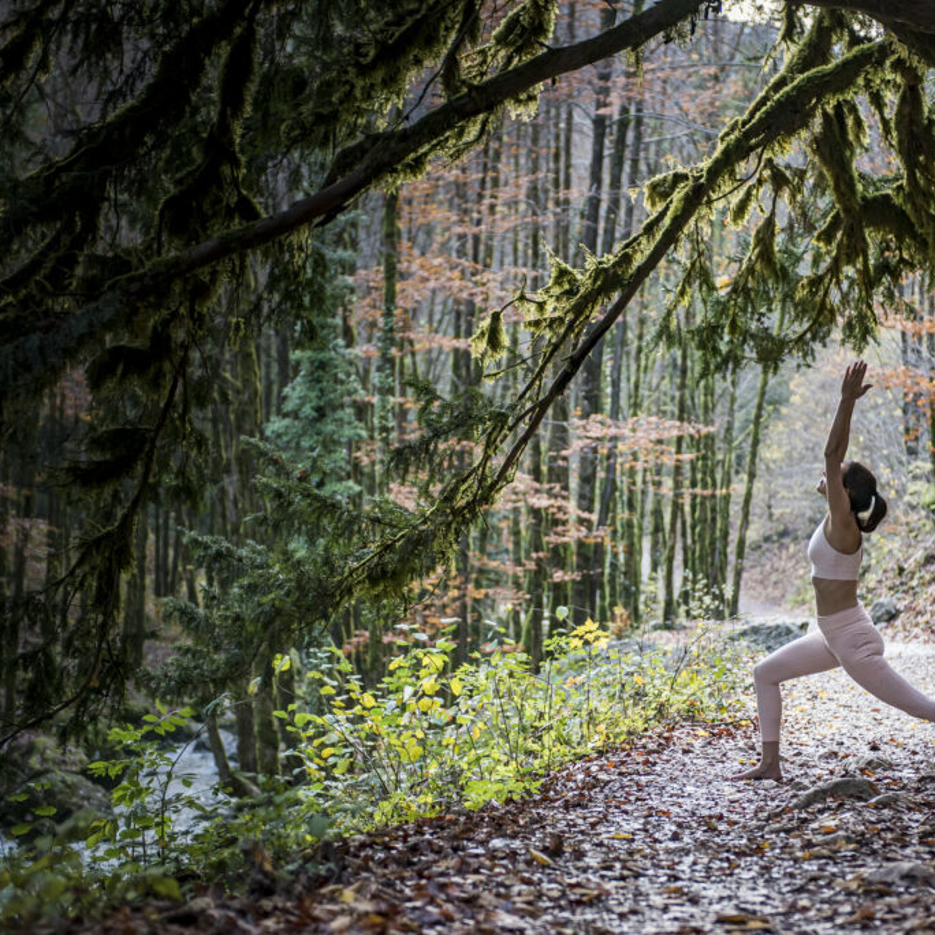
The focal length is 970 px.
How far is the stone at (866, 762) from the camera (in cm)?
686.7
